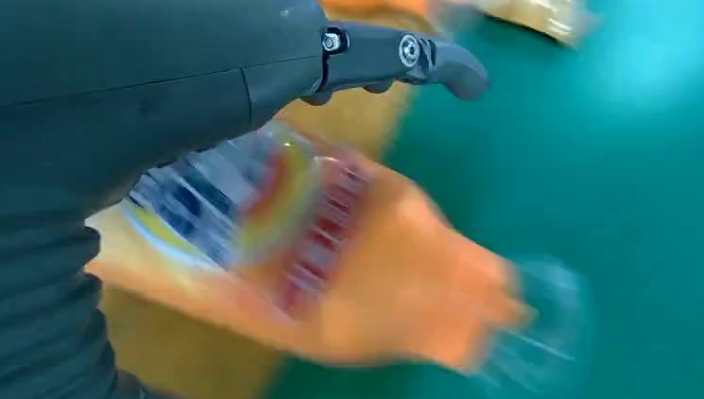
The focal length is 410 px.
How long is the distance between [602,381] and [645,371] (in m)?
0.021

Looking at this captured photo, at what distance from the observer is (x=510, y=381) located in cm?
17.4

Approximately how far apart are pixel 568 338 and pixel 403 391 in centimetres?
8.2

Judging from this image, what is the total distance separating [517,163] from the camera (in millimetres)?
214

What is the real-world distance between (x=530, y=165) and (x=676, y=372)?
116 millimetres

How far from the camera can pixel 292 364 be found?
0.587 ft

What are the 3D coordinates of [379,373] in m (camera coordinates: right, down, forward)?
(0.012, 0.076, 0.176)

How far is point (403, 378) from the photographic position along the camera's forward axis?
0.574 ft

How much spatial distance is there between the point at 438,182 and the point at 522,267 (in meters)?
0.060

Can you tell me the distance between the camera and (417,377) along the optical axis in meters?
0.175

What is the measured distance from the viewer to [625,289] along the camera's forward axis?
0.187 meters

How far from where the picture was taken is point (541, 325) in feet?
0.606

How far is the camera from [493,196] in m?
0.210

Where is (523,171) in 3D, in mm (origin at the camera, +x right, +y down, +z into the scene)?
(92, -15, 212)

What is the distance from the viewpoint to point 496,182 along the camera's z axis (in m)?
0.212

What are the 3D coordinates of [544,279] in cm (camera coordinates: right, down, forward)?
(9.6, 4.0, 19.4)
